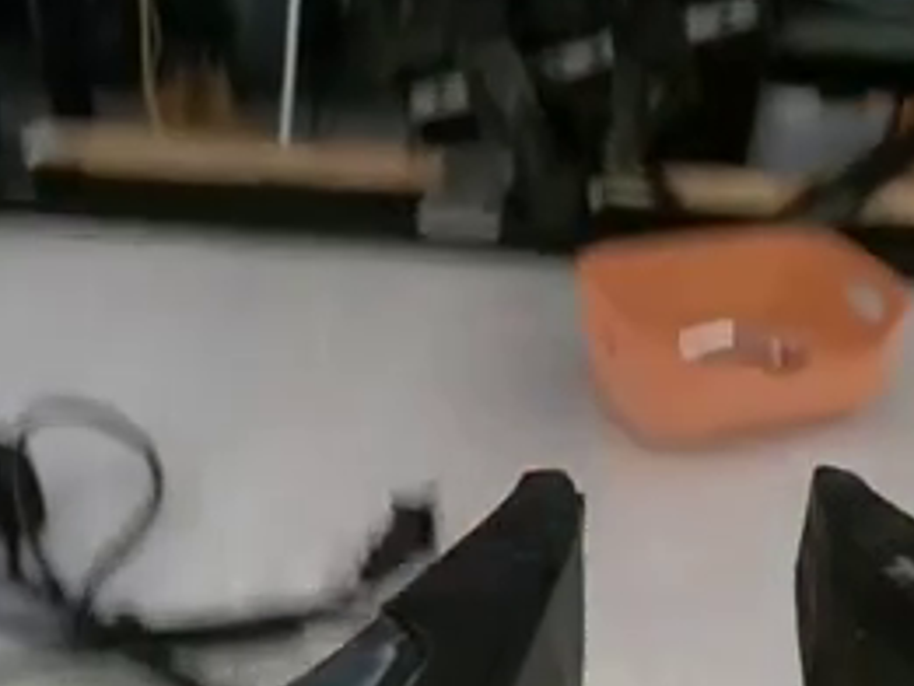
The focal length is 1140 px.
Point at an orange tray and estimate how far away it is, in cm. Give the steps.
Location: (744, 320)
Edges: (590, 350), (906, 312)
Apparent size = √((906 - 590)² + (350 - 312)²) = 318 px
Actual size ≈ 15.6 cm
Distance = focal length · actual size / apparent size = 1140 · 15.6 / 318 = 55.9 cm
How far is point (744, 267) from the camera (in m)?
0.600
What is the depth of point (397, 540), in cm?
42.8
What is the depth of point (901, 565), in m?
0.084
